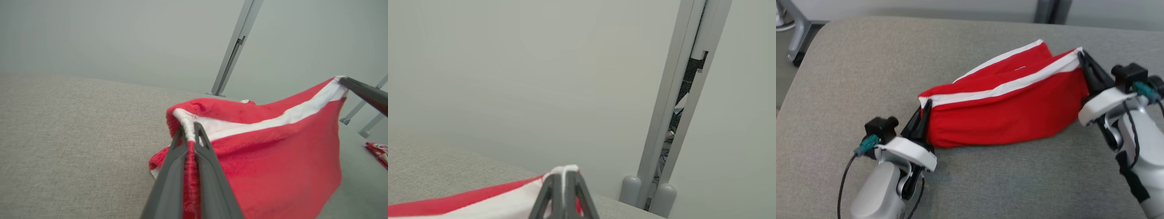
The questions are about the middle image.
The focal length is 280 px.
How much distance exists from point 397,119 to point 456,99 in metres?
0.248

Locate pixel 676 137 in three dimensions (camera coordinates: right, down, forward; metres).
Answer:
(0.177, 0.053, 0.540)

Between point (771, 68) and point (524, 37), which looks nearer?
point (771, 68)

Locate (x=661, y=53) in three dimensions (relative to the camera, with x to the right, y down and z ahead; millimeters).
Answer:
(133, -92, 505)

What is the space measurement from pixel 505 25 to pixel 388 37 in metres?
0.347

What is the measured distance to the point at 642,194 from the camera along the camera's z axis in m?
0.592

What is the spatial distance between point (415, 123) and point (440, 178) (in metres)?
0.531

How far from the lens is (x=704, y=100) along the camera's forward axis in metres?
0.506

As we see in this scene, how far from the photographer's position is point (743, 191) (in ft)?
1.707

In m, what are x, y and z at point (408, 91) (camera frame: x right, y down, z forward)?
(-0.462, -0.050, 0.729)

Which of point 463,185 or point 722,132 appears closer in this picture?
point 463,185

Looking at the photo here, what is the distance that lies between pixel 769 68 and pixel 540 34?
15.32 inches

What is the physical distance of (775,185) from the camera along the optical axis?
498 mm

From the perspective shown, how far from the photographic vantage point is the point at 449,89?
67.8 cm

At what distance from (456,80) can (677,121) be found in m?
0.500

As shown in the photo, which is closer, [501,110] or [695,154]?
[695,154]

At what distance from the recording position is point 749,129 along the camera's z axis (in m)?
0.492

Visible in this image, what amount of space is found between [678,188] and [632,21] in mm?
330

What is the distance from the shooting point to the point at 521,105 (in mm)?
624

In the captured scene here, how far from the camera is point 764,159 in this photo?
494mm

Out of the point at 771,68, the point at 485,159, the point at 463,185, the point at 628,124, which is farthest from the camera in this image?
the point at 628,124

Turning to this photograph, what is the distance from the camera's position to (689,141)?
1.751ft

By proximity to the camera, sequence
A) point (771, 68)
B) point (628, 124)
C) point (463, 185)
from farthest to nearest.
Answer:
1. point (628, 124)
2. point (771, 68)
3. point (463, 185)
